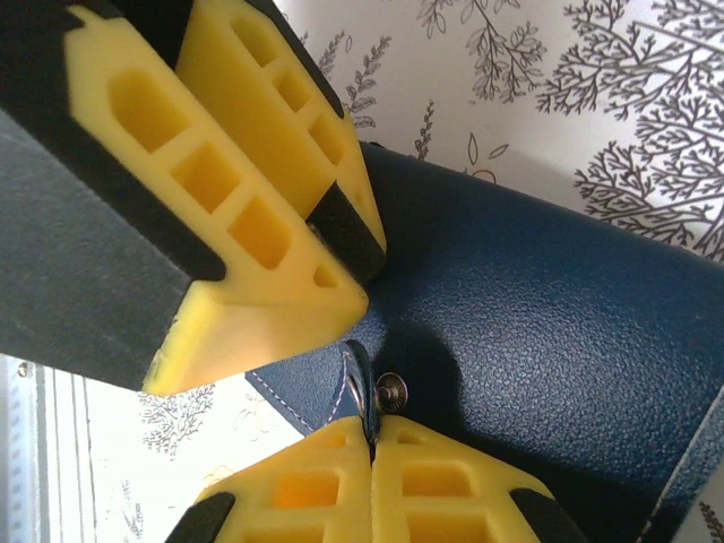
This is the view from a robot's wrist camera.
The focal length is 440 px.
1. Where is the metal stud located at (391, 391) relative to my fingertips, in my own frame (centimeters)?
right: 0.5 cm, then up: 0.6 cm, then forward: 0.8 cm
